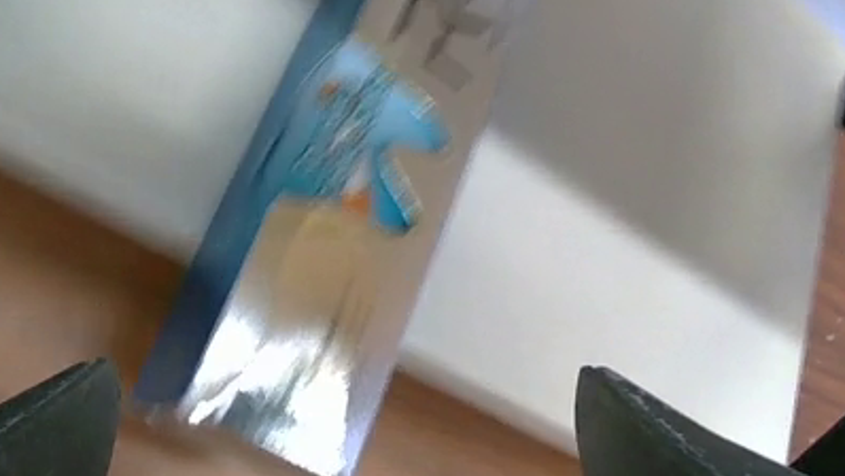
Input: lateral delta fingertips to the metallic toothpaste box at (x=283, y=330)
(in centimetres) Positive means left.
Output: 1.6
